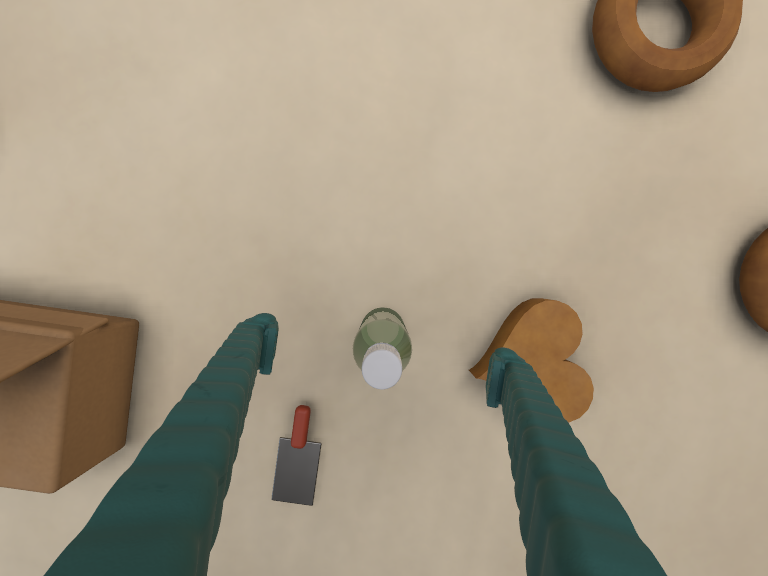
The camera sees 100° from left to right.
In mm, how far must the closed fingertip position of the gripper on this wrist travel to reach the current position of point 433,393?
132

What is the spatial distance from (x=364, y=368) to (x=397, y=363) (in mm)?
23

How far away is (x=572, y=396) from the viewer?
35.8 cm

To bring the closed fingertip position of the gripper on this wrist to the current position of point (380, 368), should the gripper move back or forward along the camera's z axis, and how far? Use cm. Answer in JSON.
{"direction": "back", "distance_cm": 7.9}

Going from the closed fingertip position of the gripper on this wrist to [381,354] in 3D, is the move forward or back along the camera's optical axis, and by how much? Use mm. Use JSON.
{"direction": "back", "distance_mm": 79}

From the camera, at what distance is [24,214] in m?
0.384

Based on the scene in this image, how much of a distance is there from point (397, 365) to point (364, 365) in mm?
22

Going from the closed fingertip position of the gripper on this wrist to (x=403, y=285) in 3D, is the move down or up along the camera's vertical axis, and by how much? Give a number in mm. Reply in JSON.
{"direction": "up", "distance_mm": 65}

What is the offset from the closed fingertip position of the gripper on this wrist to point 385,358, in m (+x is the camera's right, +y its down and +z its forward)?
(0.002, -0.014, -0.079)

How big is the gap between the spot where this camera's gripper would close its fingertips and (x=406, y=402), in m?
0.127

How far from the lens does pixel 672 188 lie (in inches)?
15.07

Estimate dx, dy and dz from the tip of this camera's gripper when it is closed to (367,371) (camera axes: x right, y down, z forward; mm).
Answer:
(-10, -6, -79)

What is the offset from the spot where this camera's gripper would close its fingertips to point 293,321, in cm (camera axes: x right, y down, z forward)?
(-10.8, -2.2, 9.2)

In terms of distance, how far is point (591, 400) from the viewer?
0.358 meters

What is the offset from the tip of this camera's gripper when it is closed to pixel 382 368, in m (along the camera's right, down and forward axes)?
(0.000, -0.008, -0.079)

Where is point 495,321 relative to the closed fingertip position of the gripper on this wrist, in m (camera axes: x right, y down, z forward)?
(0.137, -0.022, 0.092)

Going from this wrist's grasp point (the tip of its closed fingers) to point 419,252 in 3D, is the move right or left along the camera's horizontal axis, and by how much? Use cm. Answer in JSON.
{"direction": "right", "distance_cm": 4.4}

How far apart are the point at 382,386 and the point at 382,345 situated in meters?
0.029

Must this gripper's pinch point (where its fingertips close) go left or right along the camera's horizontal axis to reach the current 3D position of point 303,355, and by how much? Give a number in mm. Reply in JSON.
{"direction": "left", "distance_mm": 97}

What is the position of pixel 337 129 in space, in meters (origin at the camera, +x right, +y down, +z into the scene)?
(-0.055, -0.188, 0.380)
